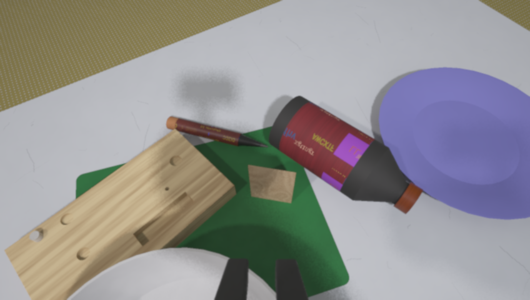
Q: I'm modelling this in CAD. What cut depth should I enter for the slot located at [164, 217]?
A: 1.0cm
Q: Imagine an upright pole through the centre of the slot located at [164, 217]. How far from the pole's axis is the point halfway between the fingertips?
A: 13.3cm
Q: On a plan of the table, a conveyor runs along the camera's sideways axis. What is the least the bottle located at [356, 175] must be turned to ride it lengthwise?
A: 39°
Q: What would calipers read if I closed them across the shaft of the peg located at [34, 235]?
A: 0.9cm
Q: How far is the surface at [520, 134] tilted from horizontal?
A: 20°
